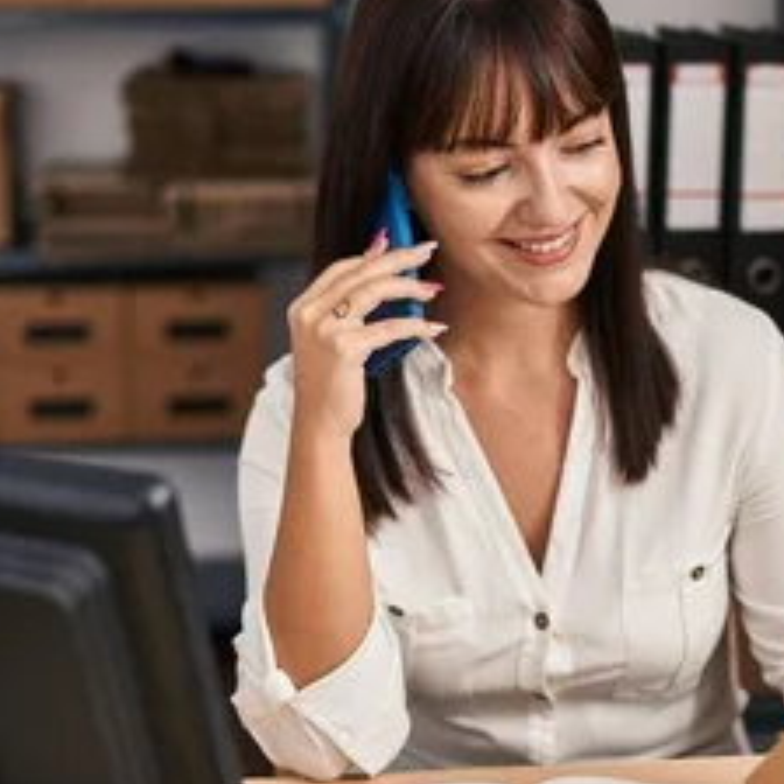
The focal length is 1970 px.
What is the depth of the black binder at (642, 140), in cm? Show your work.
Edges: (628, 29), (652, 251)
Real span ≈ 27.9 cm
Span in the image = √((652 − 628)² + (251 − 29)²) = 223 px
Depth = focal length × real span / span in the image = 1970 × 27.9 / 223 = 246.5 cm
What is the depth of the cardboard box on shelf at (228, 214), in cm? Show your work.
Edges: (168, 214), (312, 214)
Real span ≈ 21.5 cm
Span in the image = 312 − 168 = 144 px
Depth = focal length × real span / span in the image = 1970 × 21.5 / 144 = 294.1 cm
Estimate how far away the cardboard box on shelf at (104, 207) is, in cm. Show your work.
Edges: (34, 208), (169, 208)
Real span ≈ 19.9 cm
Span in the image = 169 − 34 = 135 px
Depth = focal length × real span / span in the image = 1970 × 19.9 / 135 = 290.4 cm
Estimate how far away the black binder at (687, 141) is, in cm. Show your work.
Edges: (698, 30), (690, 278)
Real span ≈ 31.4 cm
Span in the image = √((698 − 690)² + (278 − 30)²) = 248 px
Depth = focal length × real span / span in the image = 1970 × 31.4 / 248 = 249.4 cm
